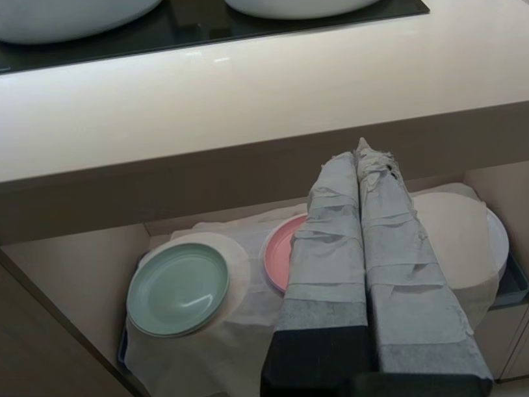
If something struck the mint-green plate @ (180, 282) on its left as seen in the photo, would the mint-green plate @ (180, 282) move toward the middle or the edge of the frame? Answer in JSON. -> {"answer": "the middle"}
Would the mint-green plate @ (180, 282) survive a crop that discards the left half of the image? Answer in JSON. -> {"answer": "no"}
